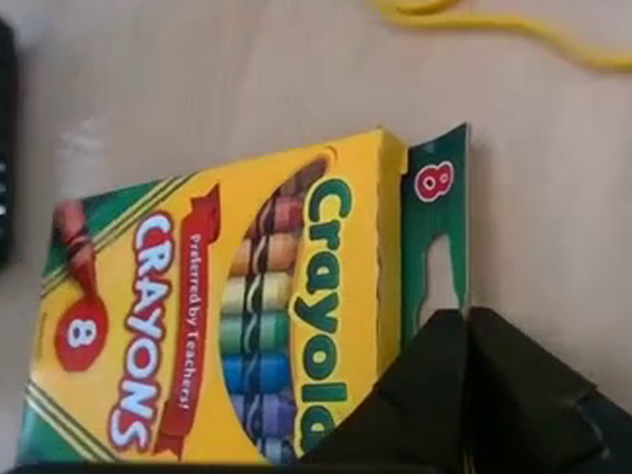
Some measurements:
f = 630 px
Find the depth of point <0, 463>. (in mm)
176

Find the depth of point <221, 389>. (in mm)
124

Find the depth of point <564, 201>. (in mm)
106

